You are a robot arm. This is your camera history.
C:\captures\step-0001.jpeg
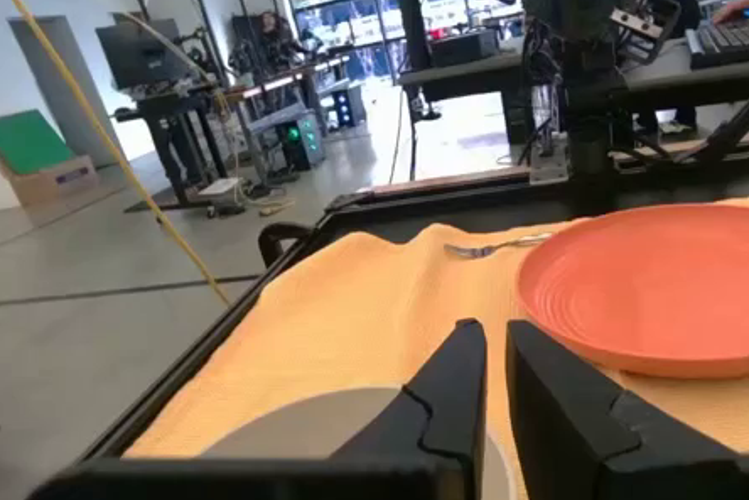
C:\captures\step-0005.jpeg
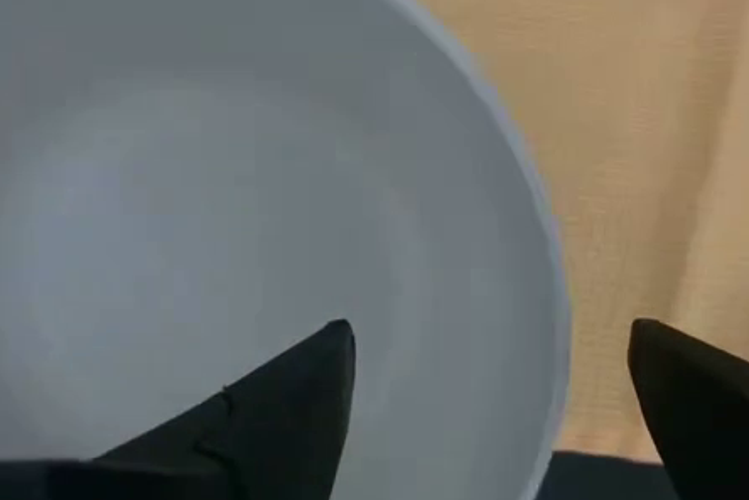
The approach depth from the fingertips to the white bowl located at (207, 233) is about 5.7 cm.
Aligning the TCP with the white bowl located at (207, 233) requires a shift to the left.
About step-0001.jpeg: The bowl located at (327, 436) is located 22.6 cm from the end effector's fingertips.
